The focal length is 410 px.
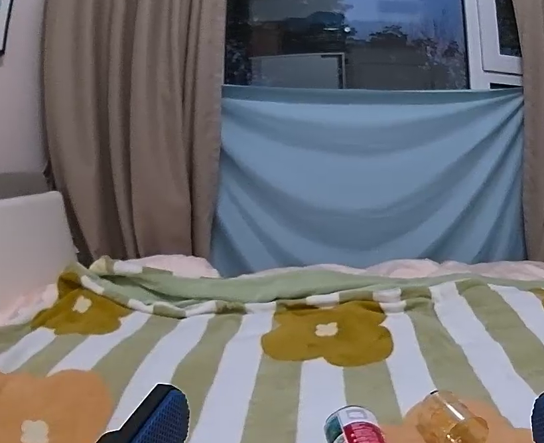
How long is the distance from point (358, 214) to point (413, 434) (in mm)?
917

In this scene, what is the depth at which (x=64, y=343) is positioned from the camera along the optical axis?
2.477ft

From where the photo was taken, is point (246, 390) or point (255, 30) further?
point (255, 30)

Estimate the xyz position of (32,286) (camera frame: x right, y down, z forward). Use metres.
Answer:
(-0.676, 0.147, 0.992)

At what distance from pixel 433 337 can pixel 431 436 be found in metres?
0.30

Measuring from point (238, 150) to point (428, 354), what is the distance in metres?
0.88

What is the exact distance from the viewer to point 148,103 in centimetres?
112.9

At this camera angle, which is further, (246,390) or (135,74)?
(135,74)

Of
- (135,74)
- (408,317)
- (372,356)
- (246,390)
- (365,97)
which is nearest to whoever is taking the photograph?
(246,390)

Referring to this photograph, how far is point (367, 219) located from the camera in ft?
4.30

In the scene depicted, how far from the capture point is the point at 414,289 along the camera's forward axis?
2.807ft

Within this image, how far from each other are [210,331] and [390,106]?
88.2cm

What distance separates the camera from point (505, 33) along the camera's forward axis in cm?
113.0

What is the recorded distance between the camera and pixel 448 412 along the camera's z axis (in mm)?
408

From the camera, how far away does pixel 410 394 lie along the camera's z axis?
54.2 centimetres

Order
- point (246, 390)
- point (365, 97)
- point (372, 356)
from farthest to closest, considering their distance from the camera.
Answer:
1. point (365, 97)
2. point (372, 356)
3. point (246, 390)

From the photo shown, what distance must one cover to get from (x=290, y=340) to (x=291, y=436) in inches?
11.41

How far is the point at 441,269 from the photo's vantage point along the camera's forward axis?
40.66 inches

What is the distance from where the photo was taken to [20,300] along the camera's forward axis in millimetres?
942

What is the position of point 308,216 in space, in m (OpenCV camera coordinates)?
(0.115, -0.017, 1.312)

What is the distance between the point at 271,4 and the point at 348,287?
0.98 metres

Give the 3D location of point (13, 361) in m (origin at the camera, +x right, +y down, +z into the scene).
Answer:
(-0.539, 0.247, 0.676)
